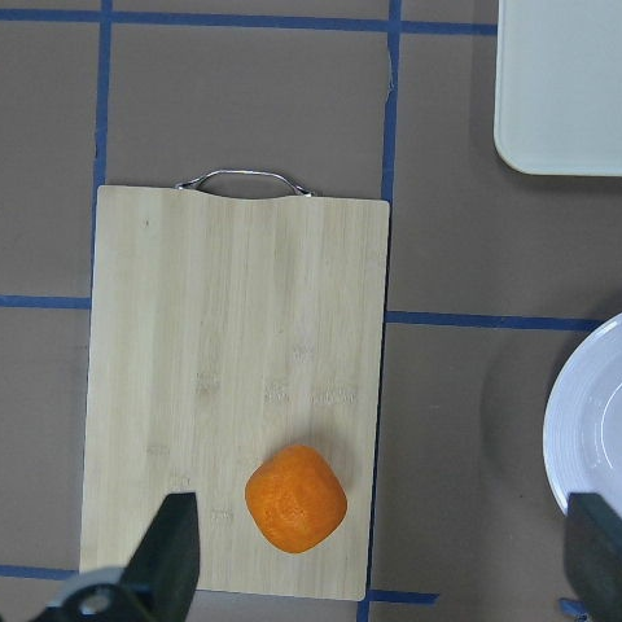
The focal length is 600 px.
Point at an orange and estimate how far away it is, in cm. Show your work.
Position in the image: (296, 498)
Endpoints: (269, 460), (322, 539)
Size in the image = √((322 − 269)² + (539 − 460)²) = 95 px
True size ≈ 6.9 cm
Distance = focal length × true size ÷ size in the image = 600 × 6.9 ÷ 95 = 43.6 cm
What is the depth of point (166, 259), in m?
0.497
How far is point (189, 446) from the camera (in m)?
0.499
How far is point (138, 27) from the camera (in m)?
0.500
